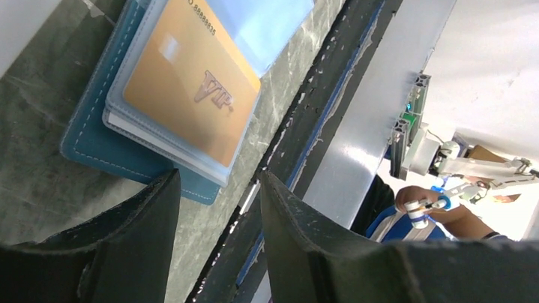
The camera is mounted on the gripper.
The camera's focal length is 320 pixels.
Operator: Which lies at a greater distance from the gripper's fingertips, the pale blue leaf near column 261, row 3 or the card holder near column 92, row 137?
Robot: the pale blue leaf
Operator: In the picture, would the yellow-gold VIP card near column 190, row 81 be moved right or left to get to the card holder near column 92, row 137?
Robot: left
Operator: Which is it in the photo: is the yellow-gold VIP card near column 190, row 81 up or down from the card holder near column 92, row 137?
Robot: up
